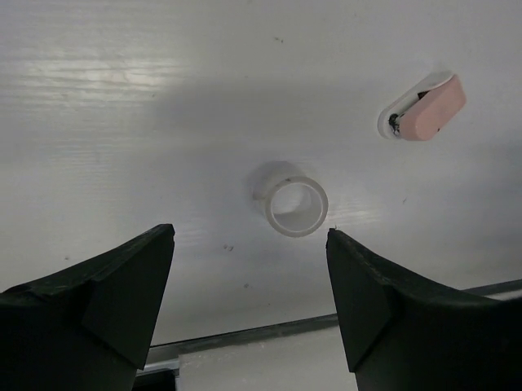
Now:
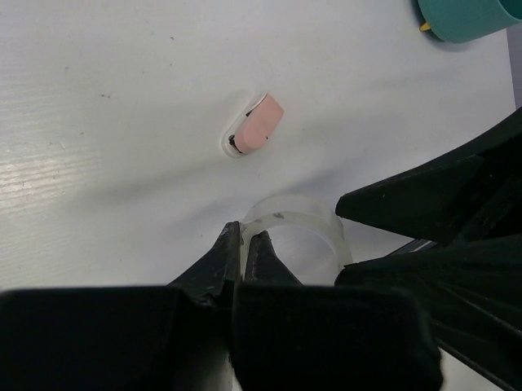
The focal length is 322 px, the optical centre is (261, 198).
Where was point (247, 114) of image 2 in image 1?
[420, 94]
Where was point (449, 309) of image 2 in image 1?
moved
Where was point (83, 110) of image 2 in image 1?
[254, 52]
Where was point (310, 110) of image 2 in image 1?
[488, 101]
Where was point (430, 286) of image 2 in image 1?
moved
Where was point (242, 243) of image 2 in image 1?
on the gripper
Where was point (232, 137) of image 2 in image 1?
[395, 116]
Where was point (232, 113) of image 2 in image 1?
[400, 87]
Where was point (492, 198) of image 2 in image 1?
out of view
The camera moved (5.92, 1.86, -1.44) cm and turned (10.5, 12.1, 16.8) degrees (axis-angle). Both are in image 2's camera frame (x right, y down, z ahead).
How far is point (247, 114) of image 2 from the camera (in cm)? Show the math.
In image 1: (420, 94)
Lens distortion: small
With the camera's turn undone = (420, 94) rotated by (-10.5, -12.1, -16.8) degrees = (314, 133)
Parallax in x = 314 - 247 = 67 px
Pixels from centre = 314 - 261 = 53 px
Depth = (focal length * move right - pixels from centre * move ahead) / parallax = (322 * 5.92 - 53 * (-1.44)) / 67 = (1906.24 - (-76.32)) / 67 = 1982.56 / 67 = 29.6 cm
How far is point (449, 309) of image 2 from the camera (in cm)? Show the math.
In image 1: it moved, so can't triangulate
Depth ≈ 11.5 cm
